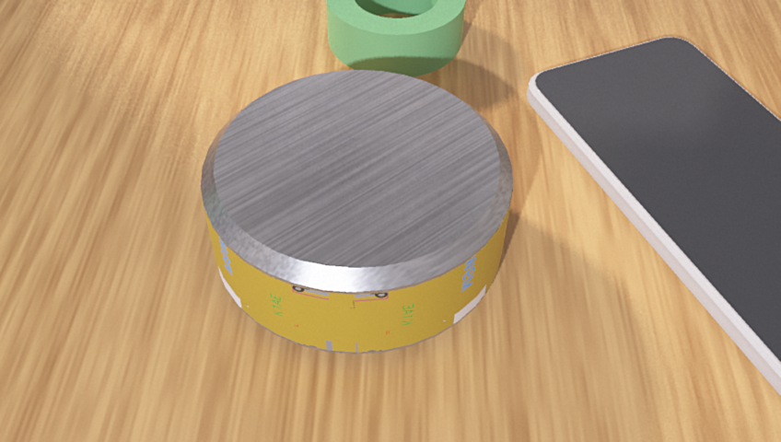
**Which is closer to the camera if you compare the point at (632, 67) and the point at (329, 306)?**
the point at (329, 306)

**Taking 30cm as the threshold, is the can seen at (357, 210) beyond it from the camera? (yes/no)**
no

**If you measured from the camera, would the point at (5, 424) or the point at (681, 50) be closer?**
the point at (5, 424)

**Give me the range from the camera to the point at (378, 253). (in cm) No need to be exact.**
20cm

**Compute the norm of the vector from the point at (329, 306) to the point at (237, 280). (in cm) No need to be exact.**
3cm

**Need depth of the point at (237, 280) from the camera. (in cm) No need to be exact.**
21cm

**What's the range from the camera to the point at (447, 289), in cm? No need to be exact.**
21cm

